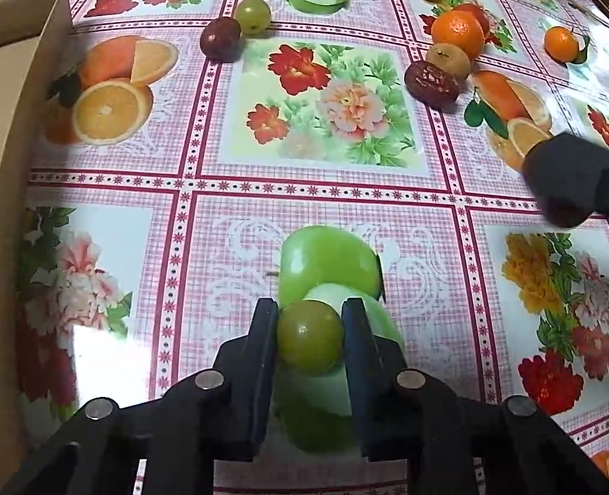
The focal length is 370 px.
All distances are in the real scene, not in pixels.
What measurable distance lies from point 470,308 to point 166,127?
0.159 m

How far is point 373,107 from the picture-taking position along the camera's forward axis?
180 mm

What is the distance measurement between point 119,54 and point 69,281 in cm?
13.8

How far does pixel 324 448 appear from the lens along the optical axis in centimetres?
11.4

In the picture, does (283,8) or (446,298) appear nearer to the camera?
(446,298)

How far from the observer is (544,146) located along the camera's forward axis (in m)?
0.083

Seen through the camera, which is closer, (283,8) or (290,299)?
(290,299)

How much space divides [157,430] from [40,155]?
151 mm

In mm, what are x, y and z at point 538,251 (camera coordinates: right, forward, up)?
(116, 157, -4)

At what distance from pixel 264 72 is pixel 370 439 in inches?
6.99

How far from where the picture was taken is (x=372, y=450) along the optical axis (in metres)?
0.067

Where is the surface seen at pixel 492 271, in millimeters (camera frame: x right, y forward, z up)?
(84, 150, -12)

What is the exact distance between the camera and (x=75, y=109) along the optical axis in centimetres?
15.7

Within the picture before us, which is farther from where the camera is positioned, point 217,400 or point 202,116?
point 202,116

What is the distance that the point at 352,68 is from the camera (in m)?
0.190

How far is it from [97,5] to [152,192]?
0.181m

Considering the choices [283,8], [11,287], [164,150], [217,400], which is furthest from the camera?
[283,8]

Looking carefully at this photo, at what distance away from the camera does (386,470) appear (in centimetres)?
11.2

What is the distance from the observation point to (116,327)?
121mm

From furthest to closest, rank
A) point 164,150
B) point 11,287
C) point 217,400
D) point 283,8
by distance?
point 283,8
point 164,150
point 11,287
point 217,400

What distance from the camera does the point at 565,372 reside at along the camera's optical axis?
0.431ft

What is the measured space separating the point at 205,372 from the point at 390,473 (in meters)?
0.079

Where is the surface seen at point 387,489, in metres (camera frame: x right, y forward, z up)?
(0.029, 0.109, -0.087)
